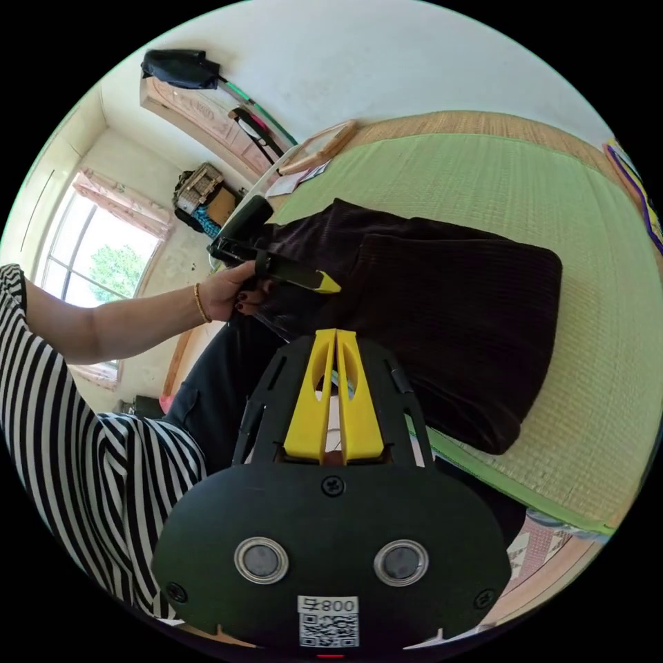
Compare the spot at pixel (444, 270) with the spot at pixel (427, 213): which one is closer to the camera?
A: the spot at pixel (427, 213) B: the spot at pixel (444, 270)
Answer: B
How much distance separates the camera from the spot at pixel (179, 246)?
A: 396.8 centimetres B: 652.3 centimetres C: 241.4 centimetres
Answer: C
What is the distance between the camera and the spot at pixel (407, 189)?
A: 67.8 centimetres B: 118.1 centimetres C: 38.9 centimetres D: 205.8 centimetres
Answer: C
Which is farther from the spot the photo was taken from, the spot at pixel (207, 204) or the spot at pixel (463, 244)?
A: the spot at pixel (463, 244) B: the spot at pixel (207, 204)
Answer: B
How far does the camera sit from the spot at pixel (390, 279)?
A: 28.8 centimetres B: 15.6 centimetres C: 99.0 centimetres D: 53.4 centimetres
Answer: A
